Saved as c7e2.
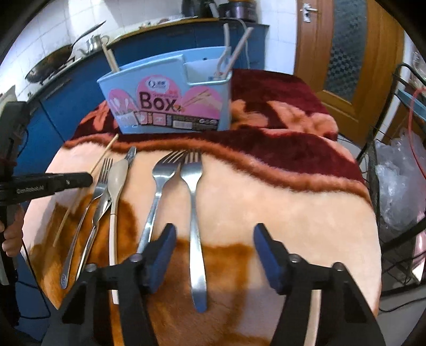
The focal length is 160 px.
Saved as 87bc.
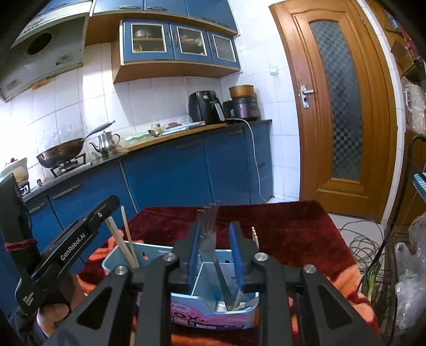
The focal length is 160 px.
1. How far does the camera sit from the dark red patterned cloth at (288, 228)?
12.7 inches
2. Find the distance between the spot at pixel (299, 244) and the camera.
10.7 inches
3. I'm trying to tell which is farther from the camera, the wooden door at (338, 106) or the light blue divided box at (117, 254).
the wooden door
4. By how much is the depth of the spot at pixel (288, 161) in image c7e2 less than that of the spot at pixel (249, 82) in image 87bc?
44.5 inches
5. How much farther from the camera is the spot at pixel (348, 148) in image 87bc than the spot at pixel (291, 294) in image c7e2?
32.7 inches
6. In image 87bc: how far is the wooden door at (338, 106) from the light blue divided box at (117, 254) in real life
53.8 inches
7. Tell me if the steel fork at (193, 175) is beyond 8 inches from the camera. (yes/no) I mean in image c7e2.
no
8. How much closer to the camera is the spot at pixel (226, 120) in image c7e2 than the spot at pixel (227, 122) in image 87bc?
37.8 inches
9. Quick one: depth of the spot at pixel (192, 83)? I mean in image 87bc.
51.4 inches
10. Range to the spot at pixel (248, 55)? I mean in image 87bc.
45.4 inches
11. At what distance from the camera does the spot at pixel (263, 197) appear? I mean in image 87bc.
58.5 inches
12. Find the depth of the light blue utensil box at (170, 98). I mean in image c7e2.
6.9 inches
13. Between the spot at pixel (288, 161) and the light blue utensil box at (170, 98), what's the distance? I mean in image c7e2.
6.2 inches
